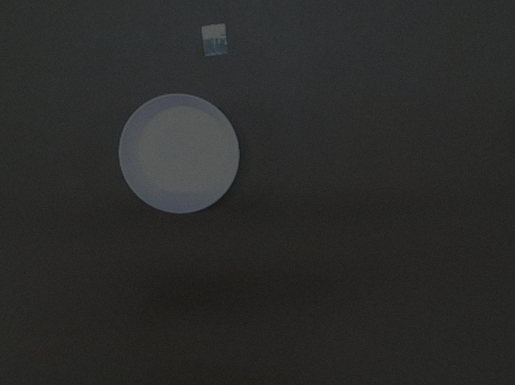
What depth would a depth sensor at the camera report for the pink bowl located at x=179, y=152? 56.7 cm.
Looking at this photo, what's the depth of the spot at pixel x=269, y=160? 57.3 cm.
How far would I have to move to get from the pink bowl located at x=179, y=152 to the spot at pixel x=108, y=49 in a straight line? 12.8 cm.
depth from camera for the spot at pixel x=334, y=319 60.5 cm.
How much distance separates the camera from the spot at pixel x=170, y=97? 55.0 cm.
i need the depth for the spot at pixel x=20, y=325 59.7 cm.
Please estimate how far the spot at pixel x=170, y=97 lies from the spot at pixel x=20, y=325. 31.8 cm.
